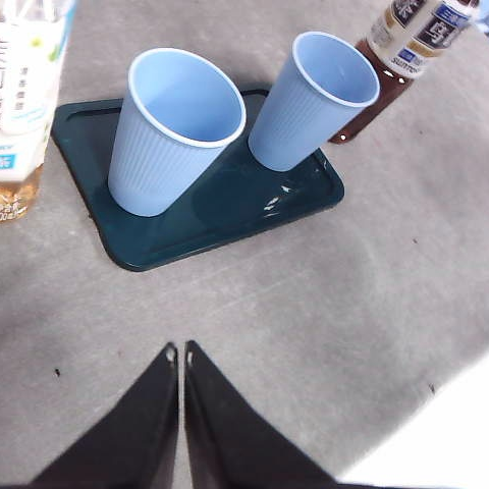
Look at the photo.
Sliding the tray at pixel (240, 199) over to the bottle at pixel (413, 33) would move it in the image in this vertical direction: up.
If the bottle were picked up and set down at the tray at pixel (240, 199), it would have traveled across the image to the left.
